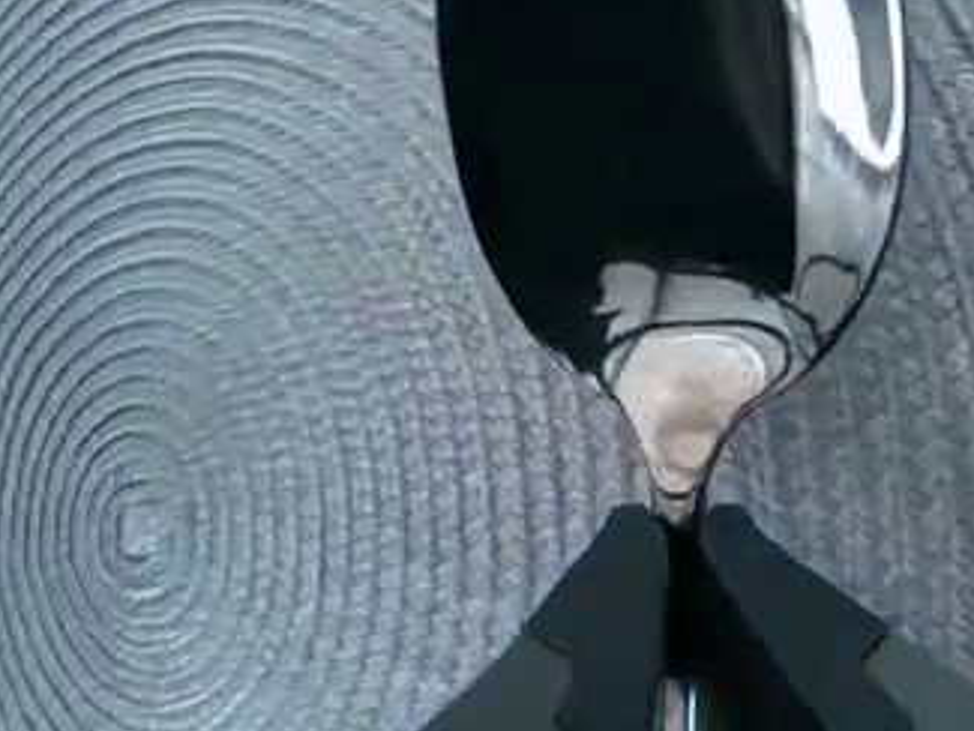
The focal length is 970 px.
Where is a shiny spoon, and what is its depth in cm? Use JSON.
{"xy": [672, 7], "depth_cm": 9.1}
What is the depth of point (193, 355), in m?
0.19
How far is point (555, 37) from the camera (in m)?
0.10
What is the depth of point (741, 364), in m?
0.10
